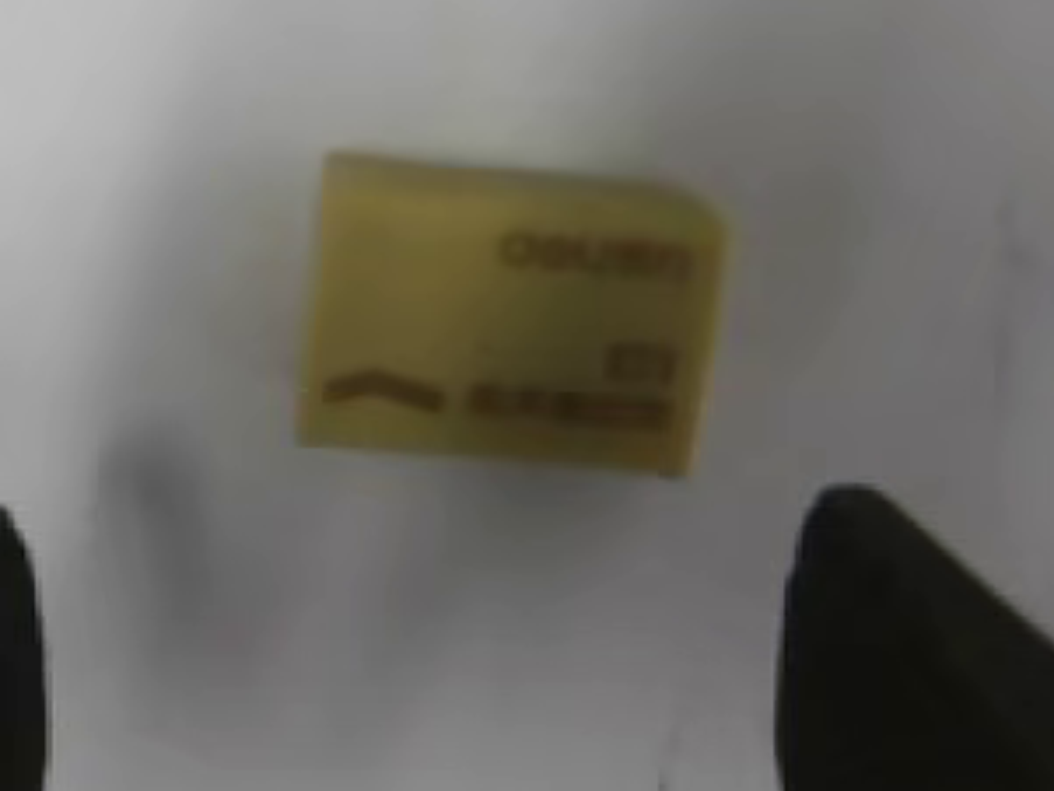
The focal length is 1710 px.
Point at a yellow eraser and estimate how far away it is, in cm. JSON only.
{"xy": [498, 316], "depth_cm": 12.9}
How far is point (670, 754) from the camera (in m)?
0.152
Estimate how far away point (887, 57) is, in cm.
13.6
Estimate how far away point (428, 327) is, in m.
0.129
